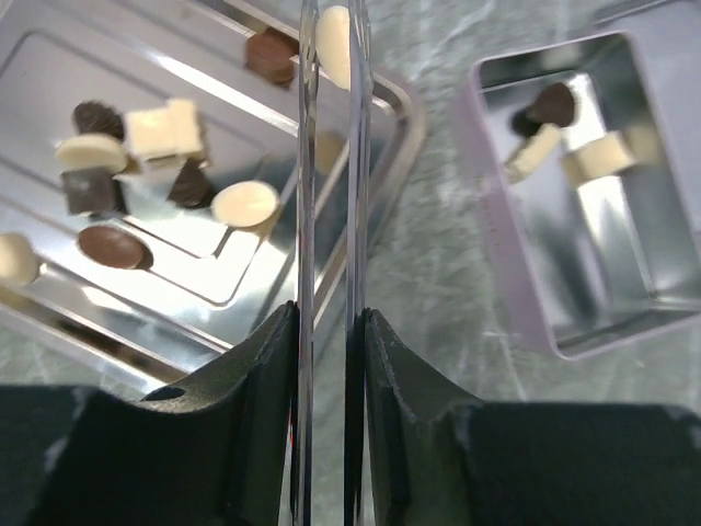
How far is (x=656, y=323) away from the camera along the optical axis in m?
0.28

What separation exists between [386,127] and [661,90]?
22.1 centimetres

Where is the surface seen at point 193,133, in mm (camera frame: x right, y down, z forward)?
(-96, -82, 263)

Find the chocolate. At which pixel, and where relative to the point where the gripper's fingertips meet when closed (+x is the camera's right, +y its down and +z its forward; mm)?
(243, 203), offset (-59, -56, 116)

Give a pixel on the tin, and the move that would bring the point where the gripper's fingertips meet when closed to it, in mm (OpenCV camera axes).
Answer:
(495, 208), offset (99, -54, 122)

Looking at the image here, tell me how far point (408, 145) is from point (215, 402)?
0.26 m

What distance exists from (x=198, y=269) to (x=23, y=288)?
10.7 centimetres

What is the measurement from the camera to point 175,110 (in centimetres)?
26.3

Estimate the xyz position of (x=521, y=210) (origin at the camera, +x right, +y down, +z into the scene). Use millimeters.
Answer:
(123, -39, 304)

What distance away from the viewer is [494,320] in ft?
0.98

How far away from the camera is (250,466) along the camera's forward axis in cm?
7.5

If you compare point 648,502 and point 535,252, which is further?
point 535,252

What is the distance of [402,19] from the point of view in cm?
30.8

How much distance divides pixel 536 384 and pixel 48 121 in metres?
0.37

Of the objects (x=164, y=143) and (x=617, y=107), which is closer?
(x=164, y=143)

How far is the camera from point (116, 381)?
0.874 ft

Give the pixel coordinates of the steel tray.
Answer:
[219,279]

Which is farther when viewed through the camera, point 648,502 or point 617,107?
point 617,107

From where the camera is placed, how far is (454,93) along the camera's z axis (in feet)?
1.01

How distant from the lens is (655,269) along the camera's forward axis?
0.987 feet
